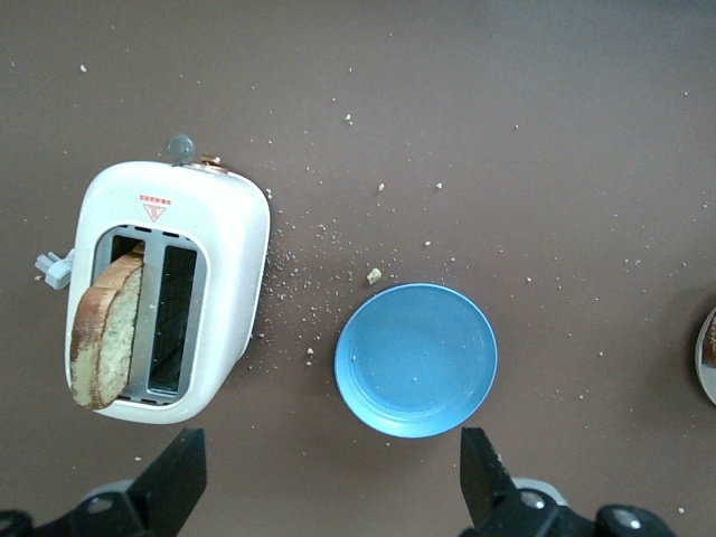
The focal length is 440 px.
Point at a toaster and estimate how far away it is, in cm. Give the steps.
Pixel: (197, 217)
Edges: (142, 421), (184, 164)
Apparent size = √((184 − 142)² + (421 − 164)²) = 260 px
True size ≈ 21.8 cm
Depth = focal length × true size ÷ apparent size = 440 × 21.8 ÷ 260 = 36.9 cm
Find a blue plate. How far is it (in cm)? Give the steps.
Pixel: (416, 352)
Edges: (336, 360), (497, 360)
Apparent size = 497 − 336 = 161 px
True size ≈ 19.5 cm
Depth = focal length × true size ÷ apparent size = 440 × 19.5 ÷ 161 = 53.3 cm
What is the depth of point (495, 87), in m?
0.490
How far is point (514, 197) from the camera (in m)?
0.515
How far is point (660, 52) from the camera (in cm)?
49.4
